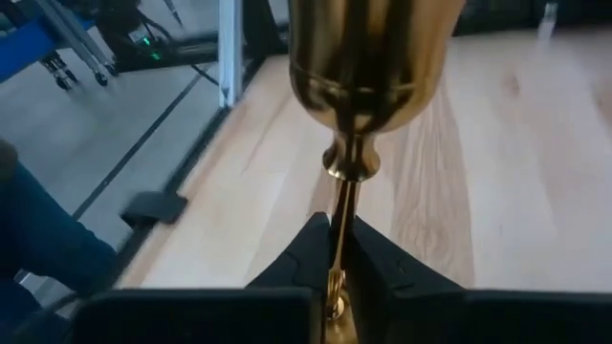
Q1. The point at (x=131, y=18) or the point at (x=432, y=106): which one is farther away from the camera? Answer in JSON.
A1. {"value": "point at (x=131, y=18)"}

Q2. The point at (x=134, y=275) or the point at (x=318, y=238): which one is farther away from the camera? Answer in JSON.
A2. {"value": "point at (x=134, y=275)"}

Q3. The point at (x=471, y=223) or the point at (x=175, y=89): which one is farther away from the camera? Answer in JSON.
A3. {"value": "point at (x=175, y=89)"}

Q4. how far the point at (x=318, y=238) from the point at (x=471, y=223)
Answer in inches. Answer in JSON.
A4. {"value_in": 5.6}

Q5. What's the 3D distance the point at (x=134, y=275) to the point at (x=175, y=89)? Answer in inches. Answer in JSON.
A5. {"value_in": 86.8}

